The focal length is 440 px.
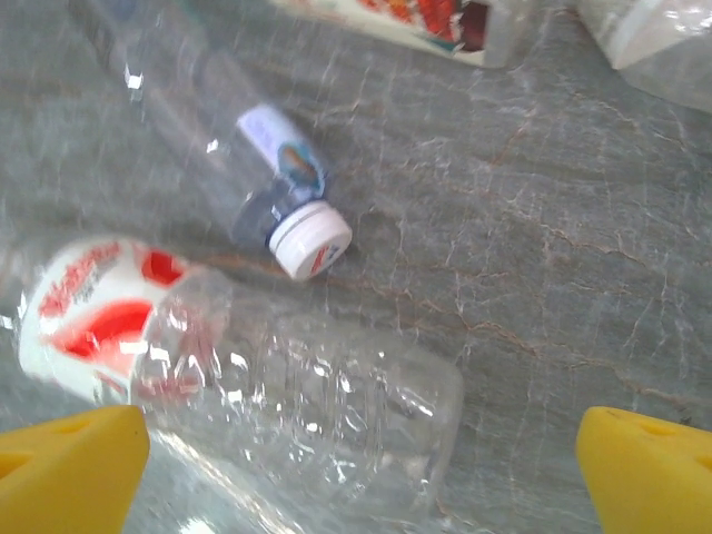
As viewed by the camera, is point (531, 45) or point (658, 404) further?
point (531, 45)

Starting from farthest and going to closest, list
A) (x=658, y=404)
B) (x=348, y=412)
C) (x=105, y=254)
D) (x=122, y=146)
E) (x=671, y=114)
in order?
(x=122, y=146) > (x=671, y=114) > (x=658, y=404) > (x=105, y=254) > (x=348, y=412)

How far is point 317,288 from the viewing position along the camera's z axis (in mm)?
209

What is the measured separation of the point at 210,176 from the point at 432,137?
11.0cm

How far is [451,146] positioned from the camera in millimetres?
217

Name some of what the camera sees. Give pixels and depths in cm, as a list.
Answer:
- crushed bottle [278, 388]: 14.3 cm
- blue-labelled bottle [239, 167]: 17.2 cm

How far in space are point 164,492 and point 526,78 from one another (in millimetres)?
265

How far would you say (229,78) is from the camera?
0.187 metres

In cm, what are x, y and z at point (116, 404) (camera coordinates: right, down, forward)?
(-8.6, 5.0, 15.3)

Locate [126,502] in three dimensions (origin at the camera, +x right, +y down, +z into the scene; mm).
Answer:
(-47, 48, 87)

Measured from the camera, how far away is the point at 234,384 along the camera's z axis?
0.144 m

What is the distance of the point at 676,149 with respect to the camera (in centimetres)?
20.5

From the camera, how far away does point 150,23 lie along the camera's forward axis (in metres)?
0.189

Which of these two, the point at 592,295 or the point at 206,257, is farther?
the point at 206,257

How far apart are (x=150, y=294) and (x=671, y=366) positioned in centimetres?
21.3

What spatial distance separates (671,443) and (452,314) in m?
0.128

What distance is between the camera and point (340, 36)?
237mm

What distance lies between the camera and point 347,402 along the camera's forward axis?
0.457 feet
